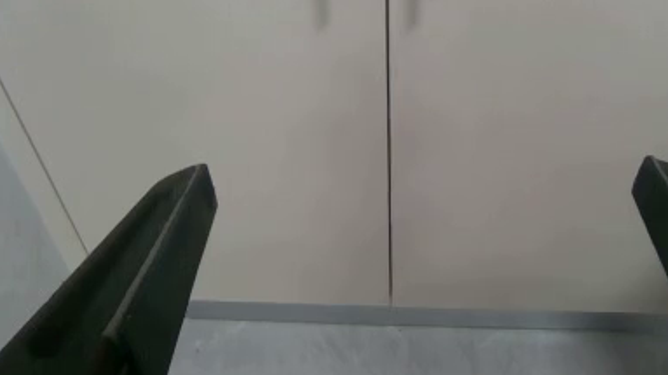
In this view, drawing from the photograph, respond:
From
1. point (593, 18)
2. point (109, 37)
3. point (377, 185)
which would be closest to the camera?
point (593, 18)

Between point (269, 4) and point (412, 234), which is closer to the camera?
point (269, 4)

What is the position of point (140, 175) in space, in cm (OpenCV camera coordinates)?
(-22.0, -1.3, 67.2)

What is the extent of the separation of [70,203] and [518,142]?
53.2cm

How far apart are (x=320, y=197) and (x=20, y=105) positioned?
0.334m

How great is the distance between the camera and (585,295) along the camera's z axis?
2.359 ft

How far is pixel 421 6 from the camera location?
51.0 cm

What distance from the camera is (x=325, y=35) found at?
0.540 meters

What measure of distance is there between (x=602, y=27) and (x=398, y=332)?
1.784 feet

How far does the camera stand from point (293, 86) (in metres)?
0.577

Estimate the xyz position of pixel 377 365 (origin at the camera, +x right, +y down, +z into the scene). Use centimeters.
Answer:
(6.6, 26.4, 82.2)

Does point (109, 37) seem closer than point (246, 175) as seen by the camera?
Yes

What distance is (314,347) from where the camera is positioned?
2.811ft

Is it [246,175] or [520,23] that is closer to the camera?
[520,23]

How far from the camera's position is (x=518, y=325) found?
842mm

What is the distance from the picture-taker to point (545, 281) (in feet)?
2.335

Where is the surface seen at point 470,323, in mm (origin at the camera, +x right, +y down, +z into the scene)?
(212, 212, 853)

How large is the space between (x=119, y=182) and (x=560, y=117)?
49.9 centimetres

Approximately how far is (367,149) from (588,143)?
235 mm

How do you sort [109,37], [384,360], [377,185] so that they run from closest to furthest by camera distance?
[109,37] → [377,185] → [384,360]

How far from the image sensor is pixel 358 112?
587 millimetres

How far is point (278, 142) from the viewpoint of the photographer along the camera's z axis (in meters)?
0.621

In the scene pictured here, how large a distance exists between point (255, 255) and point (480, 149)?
12.57 inches
